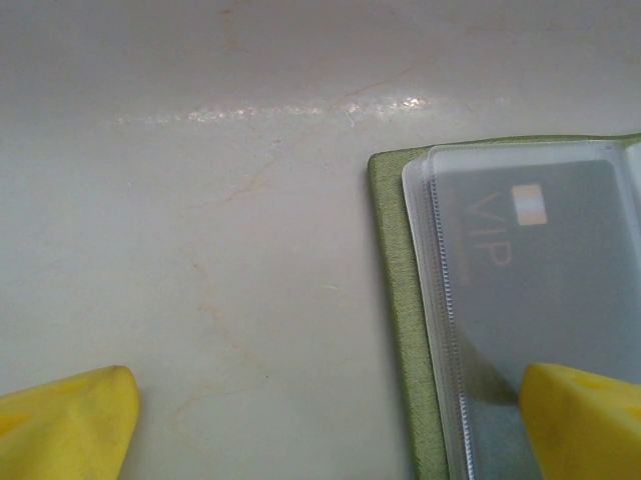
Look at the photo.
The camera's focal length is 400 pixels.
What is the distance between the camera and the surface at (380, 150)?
I'd say 11.8 cm.
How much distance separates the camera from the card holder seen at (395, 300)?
I'd say 10.6 cm.
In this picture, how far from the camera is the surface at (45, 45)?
About 11.4 cm from the camera.
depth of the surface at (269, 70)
About 11.9 cm from the camera.
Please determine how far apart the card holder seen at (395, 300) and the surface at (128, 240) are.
I get 7.4 cm.
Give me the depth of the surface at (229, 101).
It's roughly 11.6 cm from the lens.
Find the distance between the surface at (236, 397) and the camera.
Around 10.3 cm.
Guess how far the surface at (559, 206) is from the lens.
About 10.8 cm from the camera.
